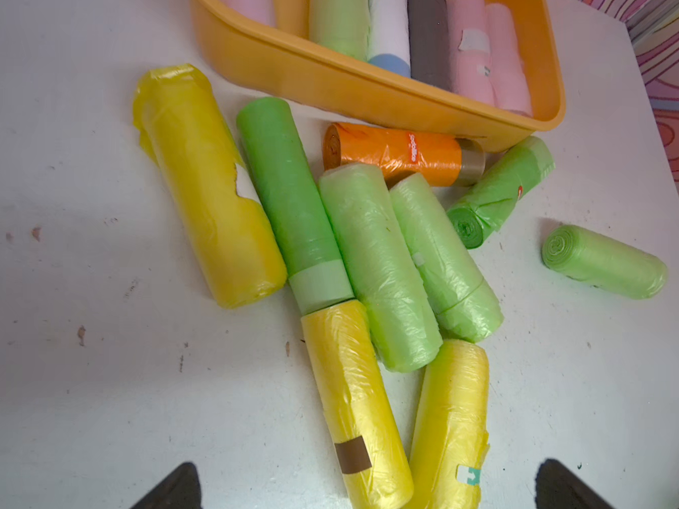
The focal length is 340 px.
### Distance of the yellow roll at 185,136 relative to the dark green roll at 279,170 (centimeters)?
5.9 cm

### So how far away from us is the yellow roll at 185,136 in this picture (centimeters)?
20.7 cm

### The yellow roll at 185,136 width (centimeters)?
4.7 cm

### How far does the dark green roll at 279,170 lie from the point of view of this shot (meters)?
0.236 m

